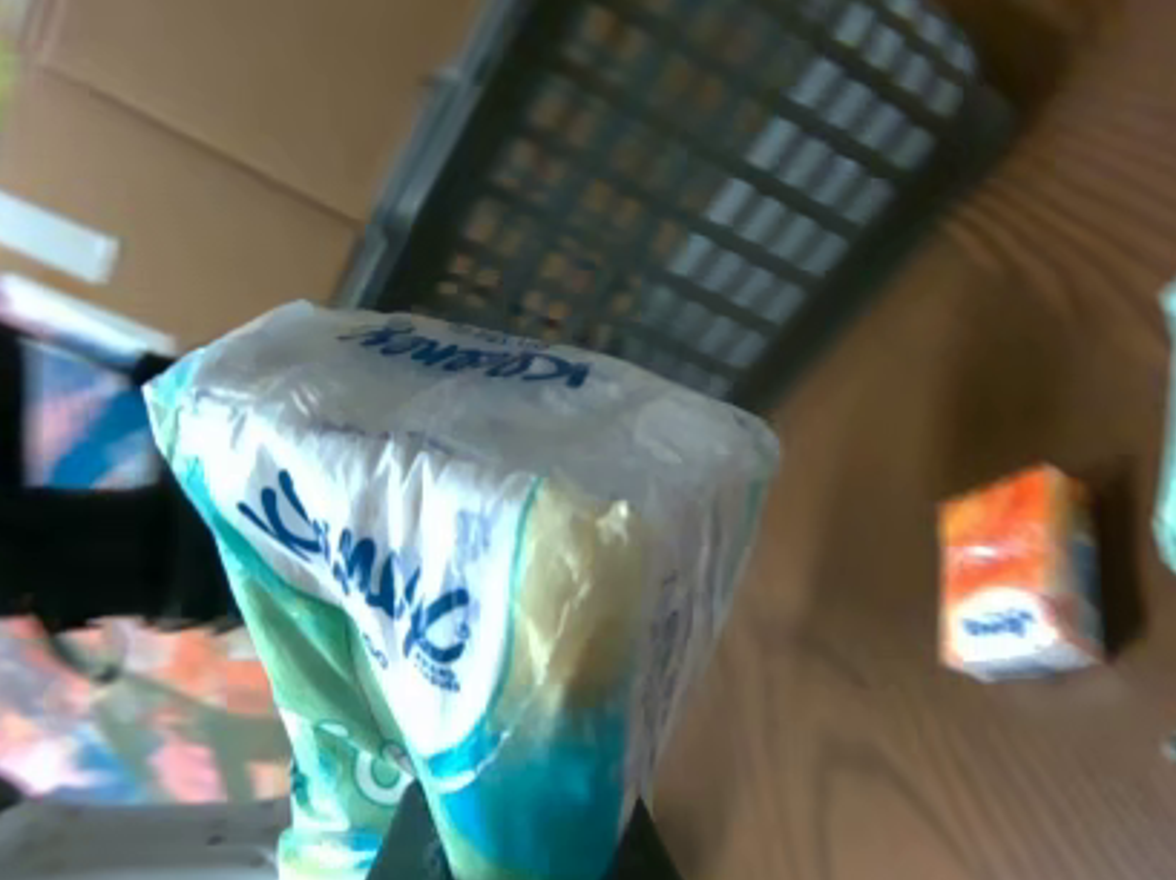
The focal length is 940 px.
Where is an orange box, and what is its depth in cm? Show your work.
Pixel: (1016, 613)
Opposite edges: (1007, 478), (1024, 673)
Span in pixels = √((1024 - 1007)² + (673 - 478)²) = 196 px
Actual span ≈ 7.6 cm
Depth = focal length × actual span / span in pixels = 940 × 7.6 / 196 = 36.4 cm
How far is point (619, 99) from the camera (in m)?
0.47
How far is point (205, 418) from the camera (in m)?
0.09
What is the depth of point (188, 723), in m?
1.23
